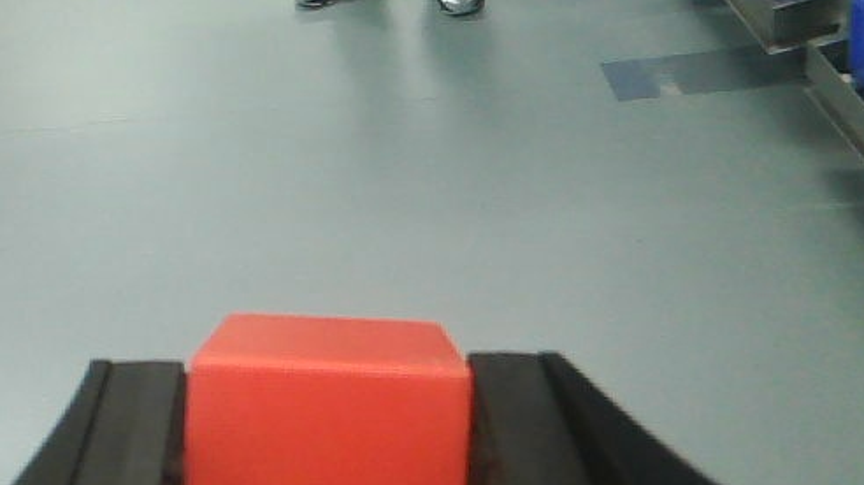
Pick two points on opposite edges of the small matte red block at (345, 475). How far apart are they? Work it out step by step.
Physical span ≈ 3.5 cm
Edges: (184, 471), (463, 479)
Span in pixels = √((463 - 184)² + (479 - 471)²) = 279 px
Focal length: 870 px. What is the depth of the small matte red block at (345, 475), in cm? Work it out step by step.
Distance from the camera = focal length · physical span / span in pixels = 870 · 3.5 / 279 = 10.9 cm
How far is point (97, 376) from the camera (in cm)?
11.8
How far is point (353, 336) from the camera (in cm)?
11.6
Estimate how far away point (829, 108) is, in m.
1.341
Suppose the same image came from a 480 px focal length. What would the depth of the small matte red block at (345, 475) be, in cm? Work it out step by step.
Distance from the camera = focal length · physical span / span in pixels = 480 · 3.5 / 279 = 6.0 cm
